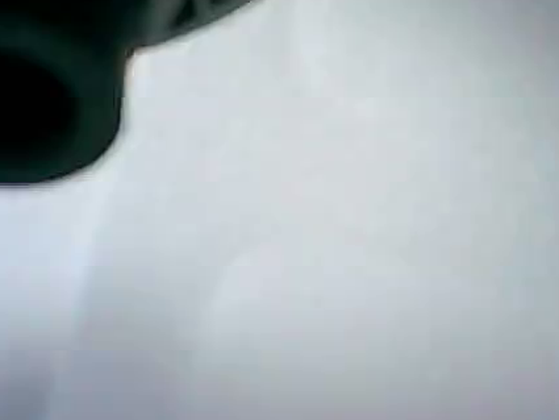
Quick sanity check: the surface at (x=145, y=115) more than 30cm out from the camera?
no

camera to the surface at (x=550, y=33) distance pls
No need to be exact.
17cm

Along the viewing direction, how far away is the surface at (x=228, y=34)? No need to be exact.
17cm

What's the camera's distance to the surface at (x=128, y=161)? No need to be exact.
19cm

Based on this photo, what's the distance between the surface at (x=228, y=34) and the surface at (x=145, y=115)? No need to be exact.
3cm

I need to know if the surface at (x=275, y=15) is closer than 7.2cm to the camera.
no

